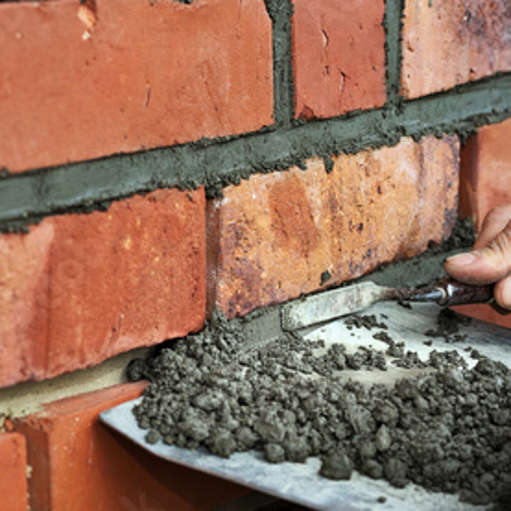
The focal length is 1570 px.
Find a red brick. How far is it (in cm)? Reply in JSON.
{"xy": [331, 220], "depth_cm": 89.8}
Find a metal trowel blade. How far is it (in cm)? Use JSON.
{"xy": [332, 305], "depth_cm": 90.3}
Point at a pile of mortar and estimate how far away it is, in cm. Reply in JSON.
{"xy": [344, 410], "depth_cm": 80.1}
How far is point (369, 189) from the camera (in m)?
0.921
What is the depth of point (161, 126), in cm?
79.3
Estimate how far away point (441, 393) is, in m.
0.830
